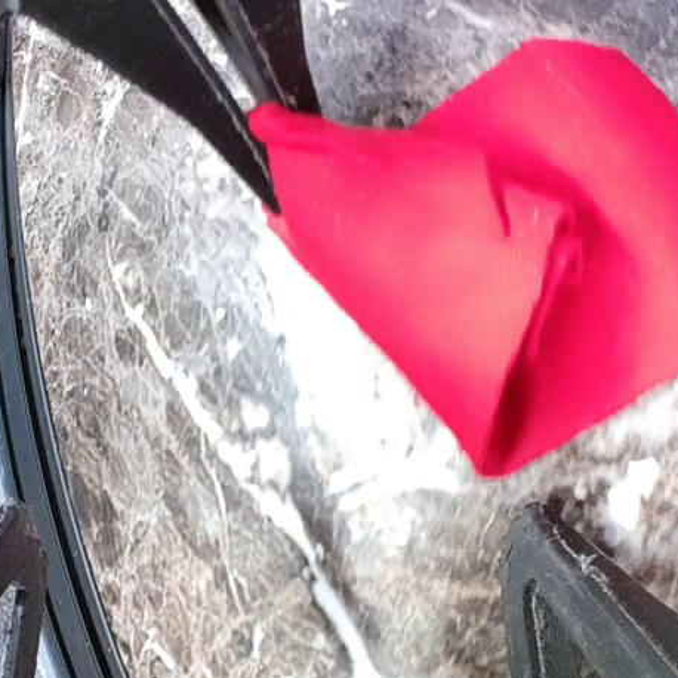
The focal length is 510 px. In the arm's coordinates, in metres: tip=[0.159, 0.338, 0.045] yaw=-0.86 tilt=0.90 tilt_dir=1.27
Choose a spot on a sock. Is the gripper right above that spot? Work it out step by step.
Sock: pixel (523, 252)
Where the gripper would land: (373, 503)
Offset right in the picture ≈ 0.041 m
Offset up in the picture ≈ 0.044 m
Picture right, in the arm's axes = (cos(yaw), sin(yaw)) = (cos(-0.86), sin(-0.86)) = (0.652, -0.758)
Picture up, in the arm's axes = (-sin(yaw), cos(yaw)) = (0.758, 0.652)
Move = offset right × picture right + offset up × picture up = 0.041 × (0.652, -0.758) + 0.044 × (0.758, 0.652) = (0.060, -0.002) m
New position = tip + move = (0.159, 0.338) + (0.060, -0.002) = (0.219, 0.336) m
Distance to move = √(0.060² + (-0.002)²) = 0.060 m
Lined up (within 0.02 m)? 0.060 ≥ 0.02, so no
